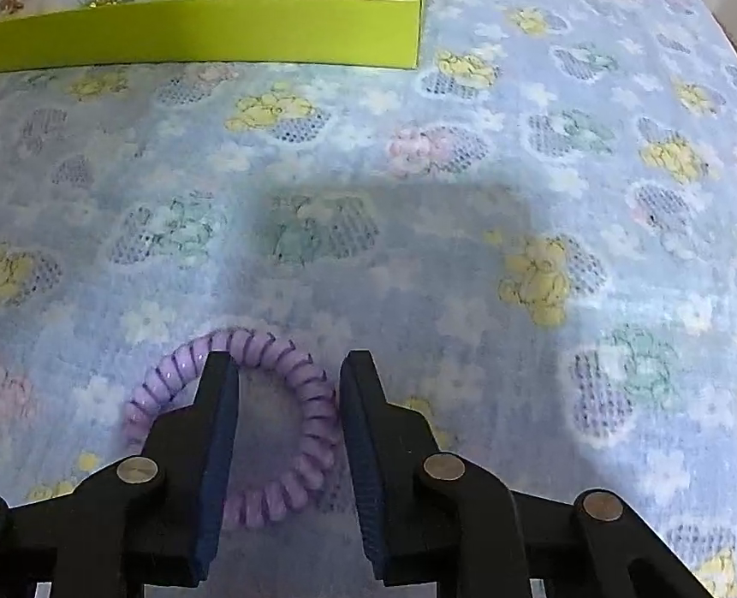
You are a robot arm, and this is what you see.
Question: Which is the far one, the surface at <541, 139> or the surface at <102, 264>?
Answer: surface at <541, 139>

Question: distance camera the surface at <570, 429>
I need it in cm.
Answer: 12.7

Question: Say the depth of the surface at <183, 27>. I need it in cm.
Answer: 18.9

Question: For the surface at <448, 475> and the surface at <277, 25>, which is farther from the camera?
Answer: surface at <277, 25>

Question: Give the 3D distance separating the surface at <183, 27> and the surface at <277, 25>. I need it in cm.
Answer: 4.1

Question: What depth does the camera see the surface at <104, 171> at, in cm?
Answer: 16.9

